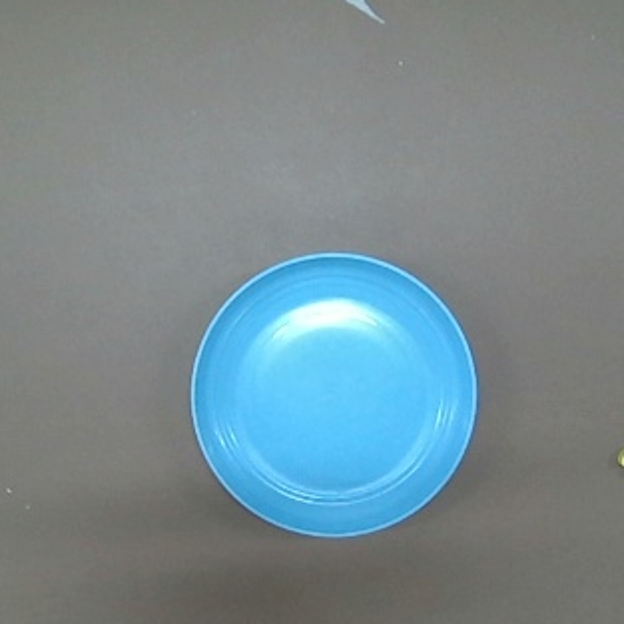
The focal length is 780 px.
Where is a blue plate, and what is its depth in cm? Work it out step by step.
Location: (335, 371)
Edge pixels: (192, 394), (475, 394)
Size in the image = 475 - 192 = 283 px
Real size ≈ 19.6 cm
Depth = focal length × real size / size in the image = 780 × 19.6 / 283 = 54.0 cm
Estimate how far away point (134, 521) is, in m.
0.563
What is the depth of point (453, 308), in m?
0.555
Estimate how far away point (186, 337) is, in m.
0.555
